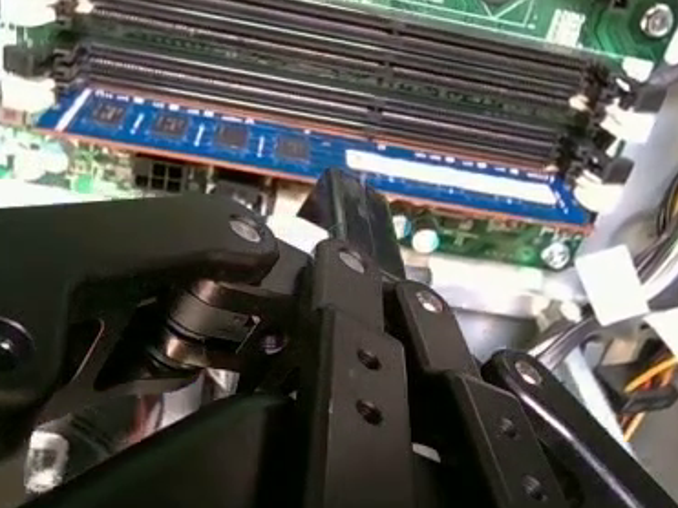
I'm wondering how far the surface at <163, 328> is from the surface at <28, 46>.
3.9 inches
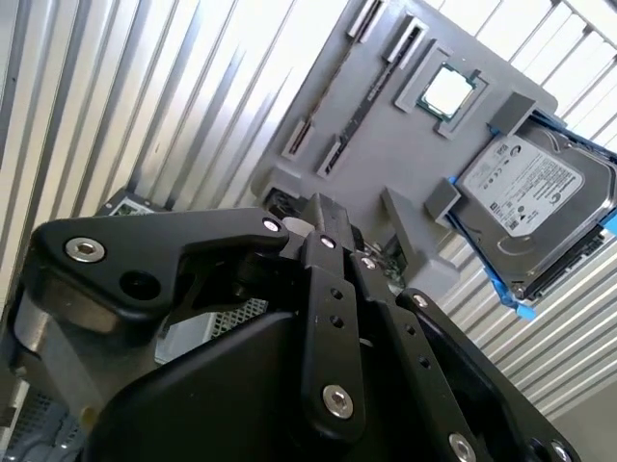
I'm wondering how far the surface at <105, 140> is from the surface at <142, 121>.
1.6 inches
